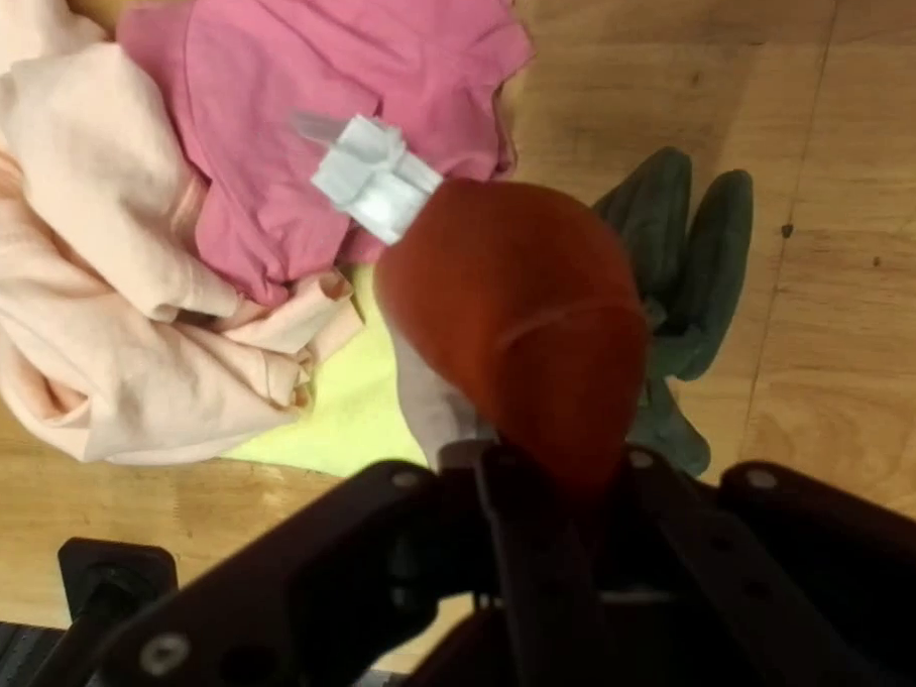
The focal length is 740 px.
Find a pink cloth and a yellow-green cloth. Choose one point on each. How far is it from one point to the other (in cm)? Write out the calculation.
Pink cloth: at (338, 39), depth ≈ 31.6 cm
Yellow-green cloth: at (351, 433), depth ≈ 39.7 cm
Gap in the image plane ≈ 18.0 cm
Depth gap = 39.7 - 31.6 = 8.1 cm
Straight-line distance = √(gap in the image plane² + depth gap²) = √(18.0² + 8.1²) = 19.7 cm
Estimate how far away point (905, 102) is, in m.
0.31
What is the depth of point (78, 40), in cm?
32.2
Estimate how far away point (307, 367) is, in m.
0.37
